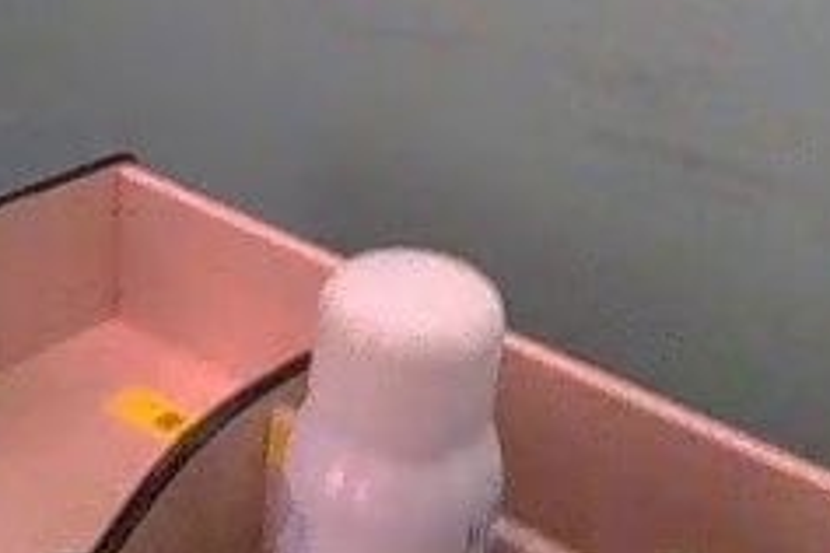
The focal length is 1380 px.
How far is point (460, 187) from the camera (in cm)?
45.7
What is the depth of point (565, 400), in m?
0.34
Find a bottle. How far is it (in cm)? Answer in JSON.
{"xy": [393, 481], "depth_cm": 25.6}
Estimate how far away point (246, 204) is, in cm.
52.5
